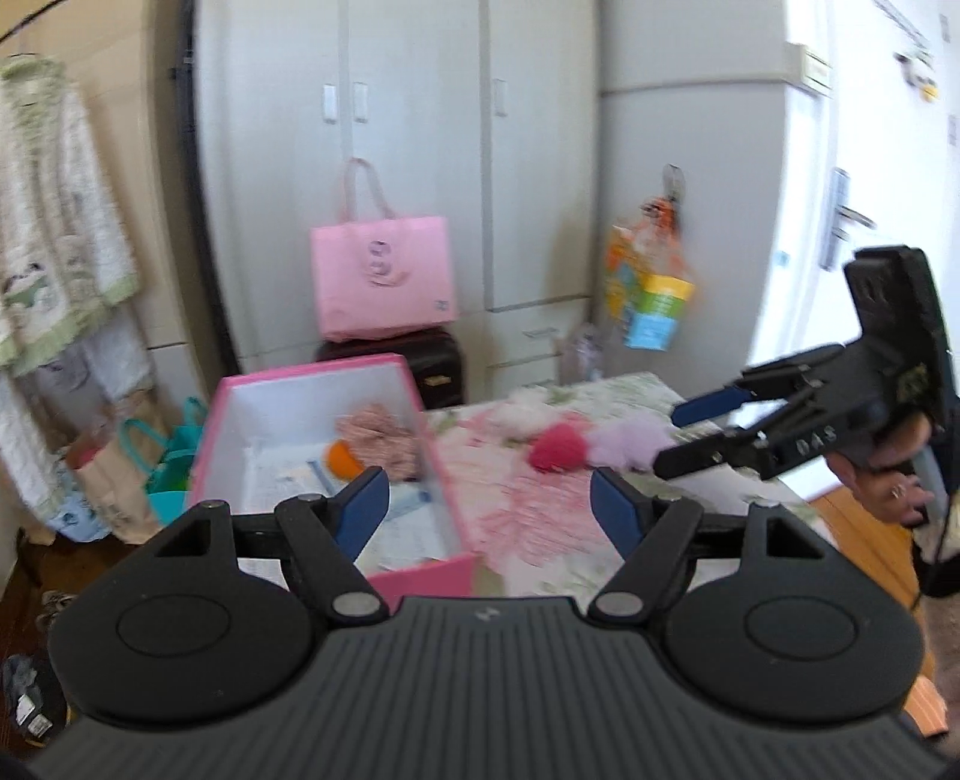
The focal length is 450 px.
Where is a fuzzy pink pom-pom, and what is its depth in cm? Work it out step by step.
Position in the image: (561, 448)
Edges: (533, 446), (587, 446)
Apparent size = 587 - 533 = 54 px
Real size: about 6.1 cm
Distance from the camera = focal length * real size / apparent size = 450 * 6.1 / 54 = 50.8 cm
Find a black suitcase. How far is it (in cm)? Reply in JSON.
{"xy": [431, 353], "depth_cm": 102.2}
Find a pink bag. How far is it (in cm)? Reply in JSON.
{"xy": [381, 277], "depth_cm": 98.2}
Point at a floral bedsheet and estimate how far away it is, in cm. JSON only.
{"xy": [534, 531], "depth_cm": 41.1}
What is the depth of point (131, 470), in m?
0.81
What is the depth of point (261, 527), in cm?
8.7
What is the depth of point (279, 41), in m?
0.73
